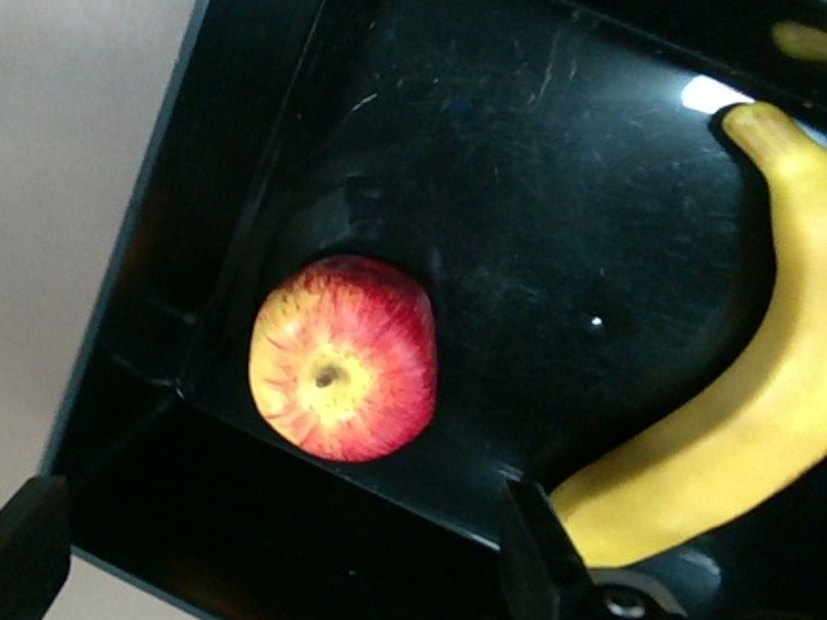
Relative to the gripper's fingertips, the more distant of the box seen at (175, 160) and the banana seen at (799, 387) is the banana.
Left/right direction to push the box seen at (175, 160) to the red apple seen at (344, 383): right.
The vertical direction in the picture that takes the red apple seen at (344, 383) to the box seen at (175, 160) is up.
